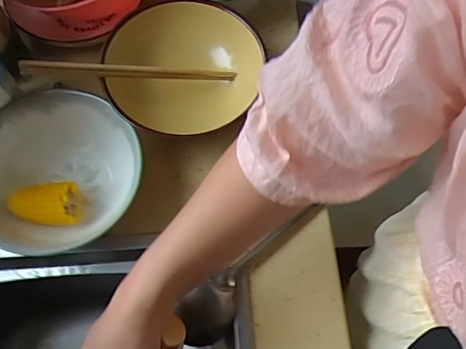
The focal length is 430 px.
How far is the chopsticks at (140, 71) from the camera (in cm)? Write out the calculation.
Opposite edges: (19, 66), (235, 77)
Actual span ≈ 23.2 cm
Span in the image = √((235 - 19)² + (77 - 66)²) = 216 px
Distance from the camera = focal length × actual span / span in the image = 430 × 23.2 / 216 = 46.2 cm
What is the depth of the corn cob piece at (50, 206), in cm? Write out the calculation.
Opposite edges: (6, 202), (83, 202)
Actual span ≈ 8.0 cm
Span in the image = 83 - 6 = 77 px
Distance from the camera = focal length × actual span / span in the image = 430 × 8.0 / 77 = 44.7 cm
